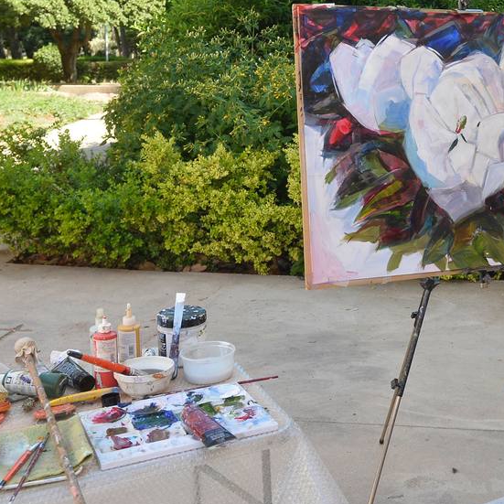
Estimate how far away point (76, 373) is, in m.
2.730
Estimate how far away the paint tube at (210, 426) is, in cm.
244.7
